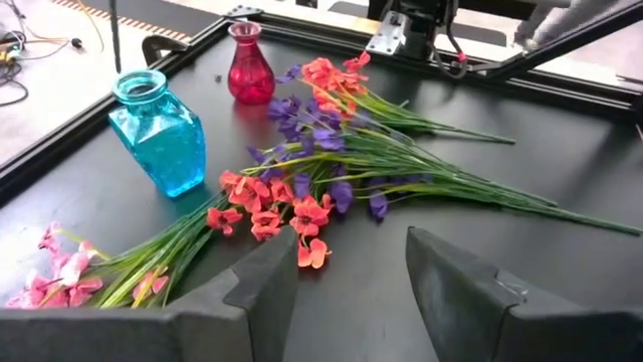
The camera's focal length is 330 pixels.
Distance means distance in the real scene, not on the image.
- the spot at column 62, row 116 / the spot at column 249, row 257 distance: 220.6 centimetres
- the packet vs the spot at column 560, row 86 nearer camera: can't see any packet
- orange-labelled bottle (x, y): no orange-labelled bottle visible
- small red vase position in the image: column 249, row 68
- depth reading for the spot at column 621, row 217: 37.1 centimetres
